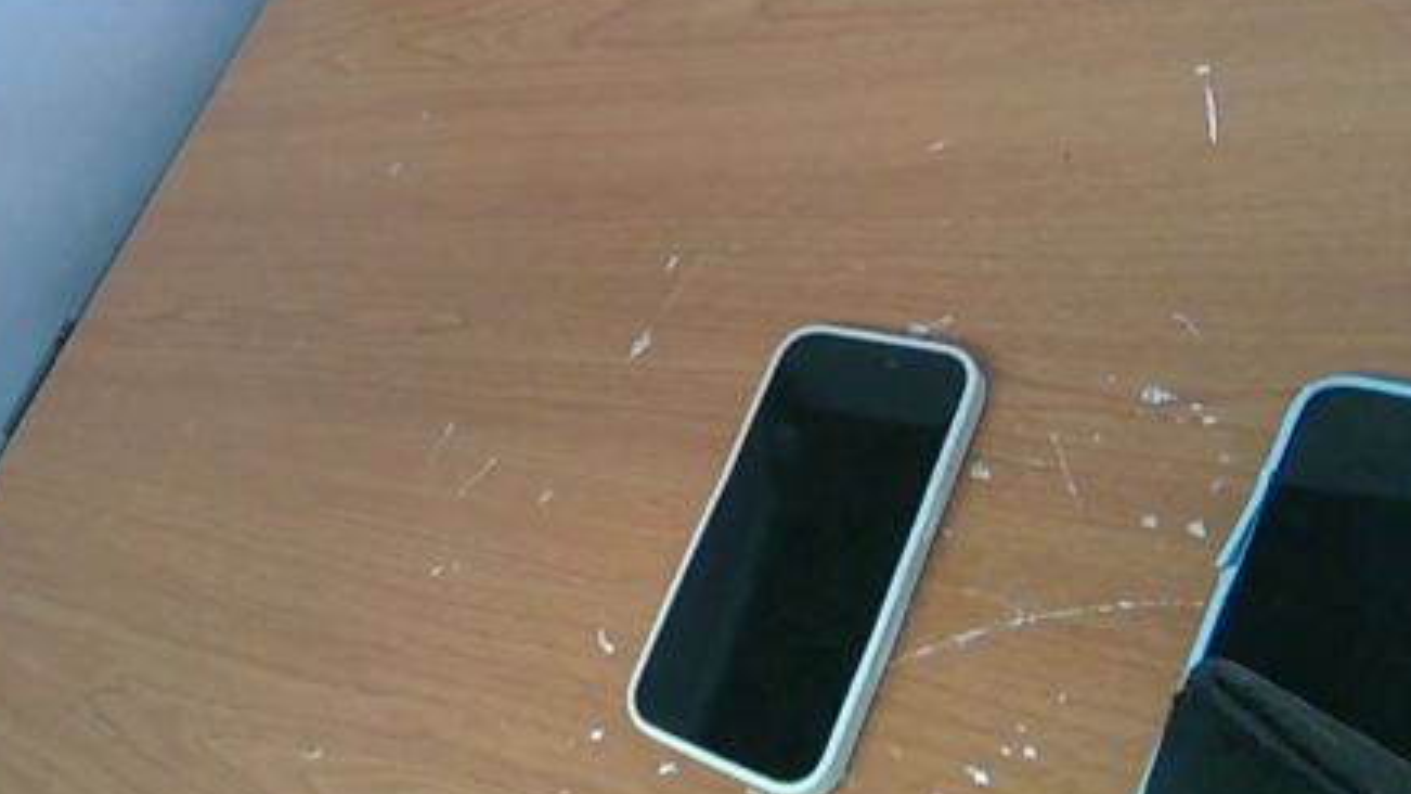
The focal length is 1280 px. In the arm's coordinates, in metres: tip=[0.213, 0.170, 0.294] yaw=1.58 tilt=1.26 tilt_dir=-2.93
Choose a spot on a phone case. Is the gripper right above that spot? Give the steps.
Phone case: pixel (833, 763)
Going straight down, the gripper lands: below the picture
Error right in the picture: about -0.079 m
Error up in the picture: about 0.095 m
Picture right, in the arm's axes = (cos(yaw), sin(yaw)) = (cos(1.58), sin(1.58)) = (-0.009, 1.000)
Picture up, in the arm's axes = (-sin(yaw), cos(yaw)) = (-1.000, -0.009)
Move = error right * picture right + error up * picture up = -0.079 * (-0.009, 1.000) + 0.095 * (-1.000, -0.009) = (-0.094, -0.080) m
Target = tip + move = (0.213, 0.170) + (-0.094, -0.080) = (0.119, 0.090) m
Distance to move = sqrt((-0.094)^2 + (-0.080)^2) = 0.123 m
Lined up (within 0.02 m)? 0.123 >= 0.02, so no
